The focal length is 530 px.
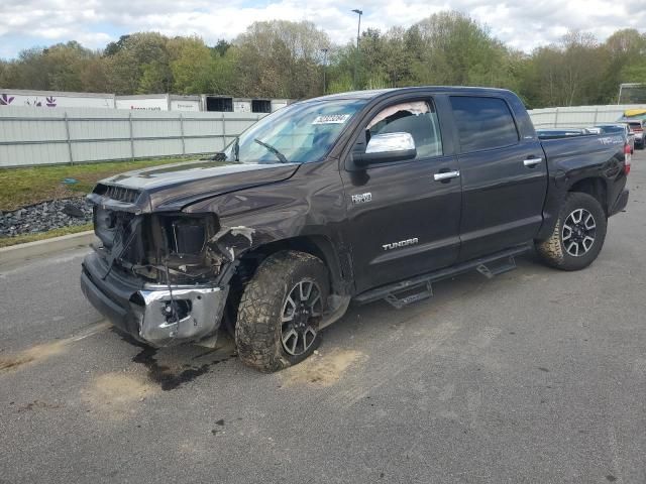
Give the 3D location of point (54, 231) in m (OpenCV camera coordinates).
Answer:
(-4.16, -0.16, 8.25)

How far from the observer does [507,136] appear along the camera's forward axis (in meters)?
4.95

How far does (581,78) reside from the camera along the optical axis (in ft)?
177

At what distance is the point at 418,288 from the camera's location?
5.35 meters

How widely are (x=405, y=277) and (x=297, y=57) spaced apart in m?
66.6

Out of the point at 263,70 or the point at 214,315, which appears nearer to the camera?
the point at 214,315

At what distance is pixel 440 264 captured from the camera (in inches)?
174

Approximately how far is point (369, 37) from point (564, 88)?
74.6 ft

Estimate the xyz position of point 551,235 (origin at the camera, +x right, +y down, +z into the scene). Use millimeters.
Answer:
(2313, -66, 5398)

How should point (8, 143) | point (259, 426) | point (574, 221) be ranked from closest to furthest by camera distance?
1. point (259, 426)
2. point (574, 221)
3. point (8, 143)

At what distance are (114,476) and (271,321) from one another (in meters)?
1.23

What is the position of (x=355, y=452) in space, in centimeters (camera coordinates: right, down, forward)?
(17, 108, 275)

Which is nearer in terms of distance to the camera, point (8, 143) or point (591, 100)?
point (8, 143)

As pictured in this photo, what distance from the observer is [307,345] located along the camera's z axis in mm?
3768

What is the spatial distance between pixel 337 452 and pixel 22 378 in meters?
2.30

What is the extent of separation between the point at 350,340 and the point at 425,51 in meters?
62.5

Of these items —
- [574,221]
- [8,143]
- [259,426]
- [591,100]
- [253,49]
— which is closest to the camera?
[259,426]

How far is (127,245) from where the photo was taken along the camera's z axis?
334 cm

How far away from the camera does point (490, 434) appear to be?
2877 mm

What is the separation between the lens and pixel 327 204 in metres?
3.64

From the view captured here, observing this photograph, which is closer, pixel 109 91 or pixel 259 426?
pixel 259 426

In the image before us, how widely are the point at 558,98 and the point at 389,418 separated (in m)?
60.2

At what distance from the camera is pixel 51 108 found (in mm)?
18359
